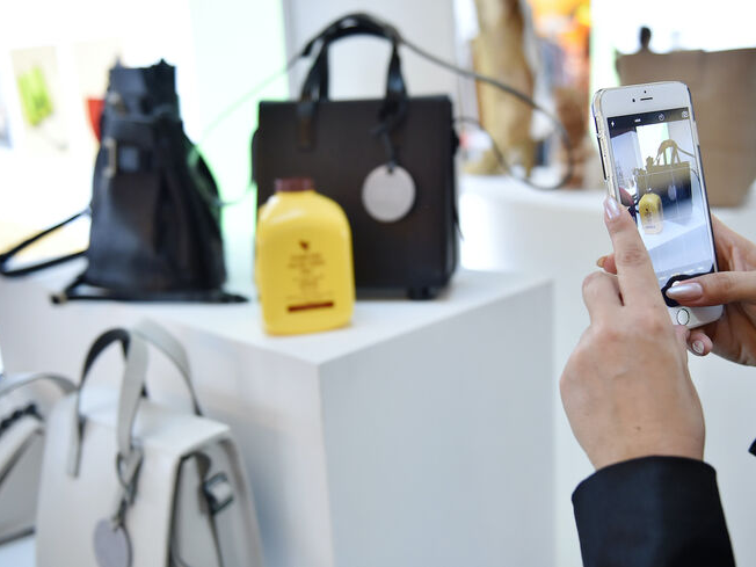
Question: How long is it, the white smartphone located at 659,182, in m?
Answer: 0.14 m.

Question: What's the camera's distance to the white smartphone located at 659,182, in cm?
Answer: 56 cm.

